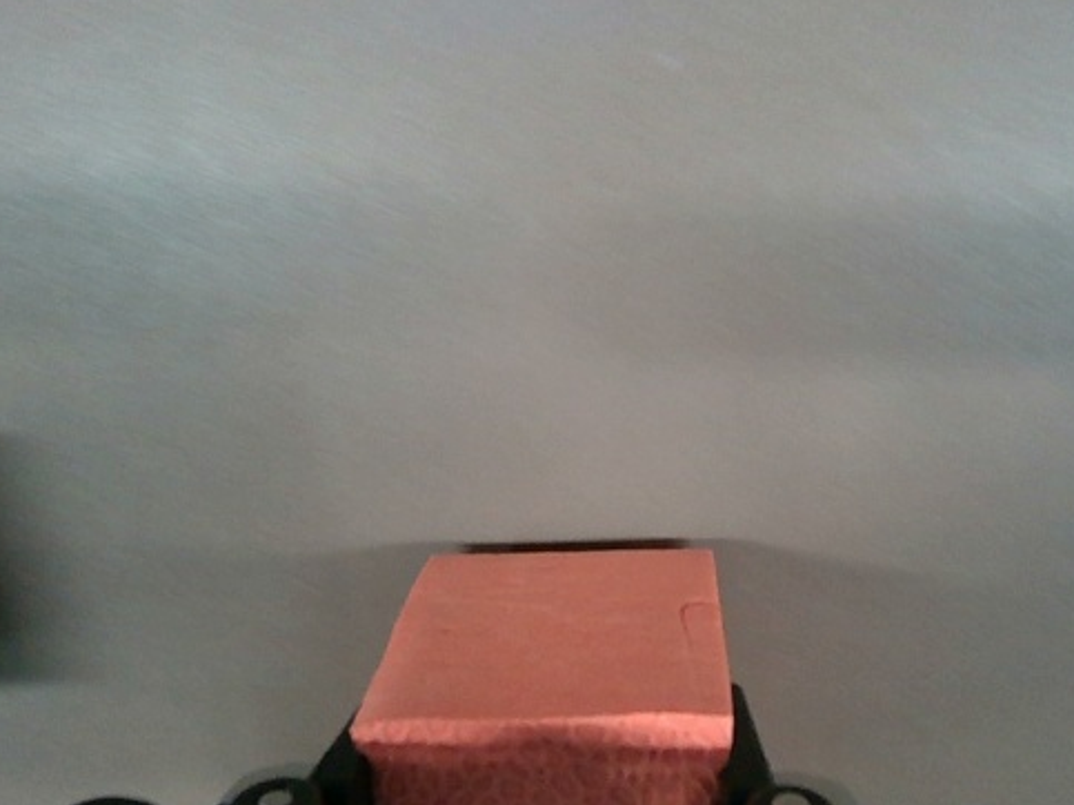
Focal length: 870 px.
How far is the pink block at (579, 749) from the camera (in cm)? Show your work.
True span ≈ 5.5 cm
Edge pixels: (361, 749), (728, 749)
Span in pixels = 728 - 361 = 367 px
Depth = focal length · true span / span in pixels = 870 · 5.5 / 367 = 13.0 cm
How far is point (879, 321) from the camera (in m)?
0.18
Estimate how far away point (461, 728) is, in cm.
12.7
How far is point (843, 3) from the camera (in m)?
0.16
